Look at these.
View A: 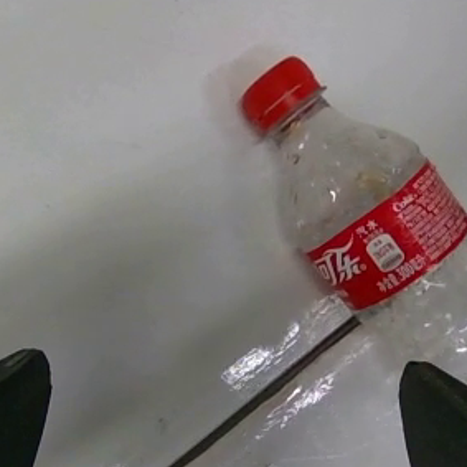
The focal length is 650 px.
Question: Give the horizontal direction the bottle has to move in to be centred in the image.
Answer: left

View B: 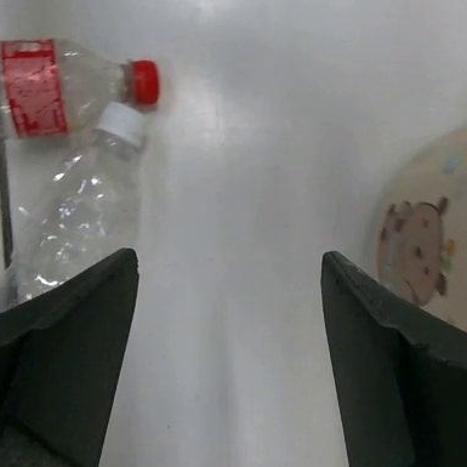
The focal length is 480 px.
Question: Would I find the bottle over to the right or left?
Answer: left

